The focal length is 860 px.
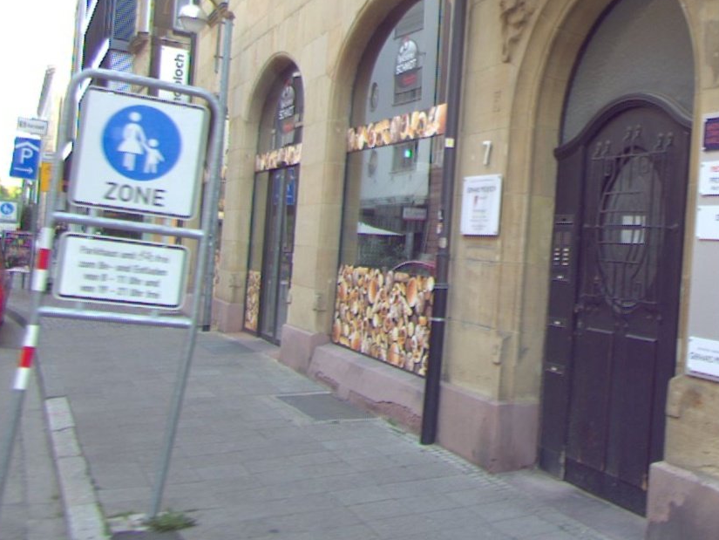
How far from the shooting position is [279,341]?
1021cm

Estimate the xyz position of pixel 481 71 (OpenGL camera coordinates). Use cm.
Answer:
(85, 135, -600)

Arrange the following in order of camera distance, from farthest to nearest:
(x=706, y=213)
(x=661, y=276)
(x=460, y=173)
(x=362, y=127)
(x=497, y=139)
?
(x=362, y=127)
(x=460, y=173)
(x=497, y=139)
(x=661, y=276)
(x=706, y=213)

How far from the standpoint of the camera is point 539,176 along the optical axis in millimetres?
5617

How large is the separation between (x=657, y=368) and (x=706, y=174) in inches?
38.7

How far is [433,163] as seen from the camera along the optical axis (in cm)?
632

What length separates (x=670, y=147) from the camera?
4476 mm

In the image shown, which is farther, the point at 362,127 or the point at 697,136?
the point at 362,127

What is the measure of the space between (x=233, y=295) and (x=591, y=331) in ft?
29.0

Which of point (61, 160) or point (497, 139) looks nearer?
point (61, 160)

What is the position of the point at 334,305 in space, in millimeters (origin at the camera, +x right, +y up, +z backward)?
(-238, -365, -9380)

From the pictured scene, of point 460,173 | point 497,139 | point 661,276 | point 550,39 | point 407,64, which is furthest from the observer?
point 407,64

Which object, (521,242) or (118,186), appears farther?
(521,242)

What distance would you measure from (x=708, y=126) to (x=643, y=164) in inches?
34.2

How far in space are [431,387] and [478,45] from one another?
2.35 metres

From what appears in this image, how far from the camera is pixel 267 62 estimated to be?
12.1 metres

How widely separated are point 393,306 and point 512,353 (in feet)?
7.54

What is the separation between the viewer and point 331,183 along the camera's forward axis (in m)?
9.43

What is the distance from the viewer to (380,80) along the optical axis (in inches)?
378

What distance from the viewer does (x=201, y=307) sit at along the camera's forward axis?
13.7 m

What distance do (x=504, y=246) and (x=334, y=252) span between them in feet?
13.2

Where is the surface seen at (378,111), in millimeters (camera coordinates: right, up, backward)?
(228, 1682, -9606)

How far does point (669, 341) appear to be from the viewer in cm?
404
